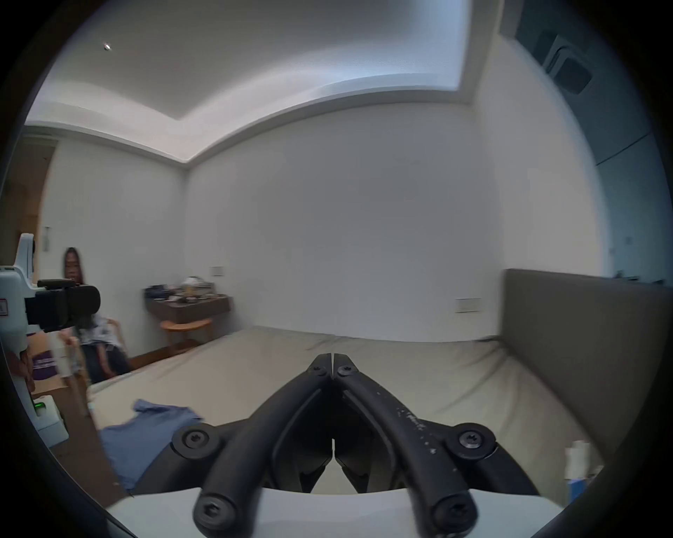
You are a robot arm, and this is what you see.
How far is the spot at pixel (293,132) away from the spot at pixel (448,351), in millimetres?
Around 2084 mm.
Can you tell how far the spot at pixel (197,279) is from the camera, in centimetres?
Around 189.9 cm.
